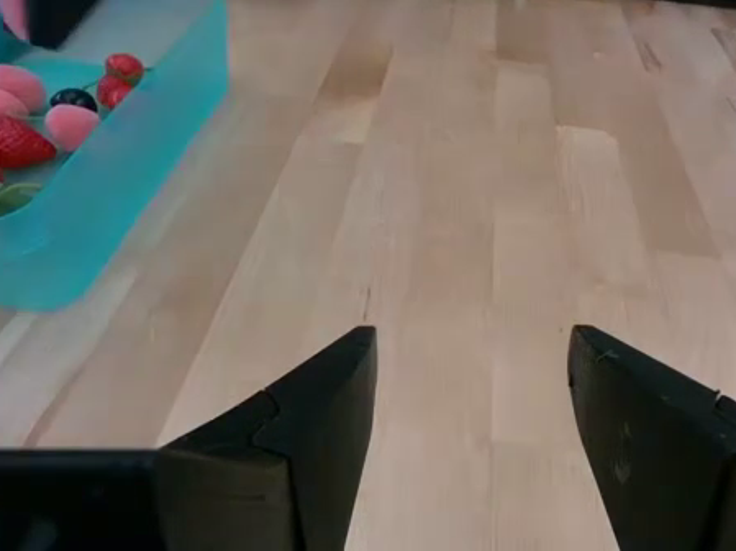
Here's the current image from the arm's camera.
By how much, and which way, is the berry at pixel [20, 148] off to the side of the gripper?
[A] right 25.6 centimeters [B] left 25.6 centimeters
[B] left 25.6 centimeters
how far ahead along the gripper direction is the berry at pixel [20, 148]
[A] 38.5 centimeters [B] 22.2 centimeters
[B] 22.2 centimeters
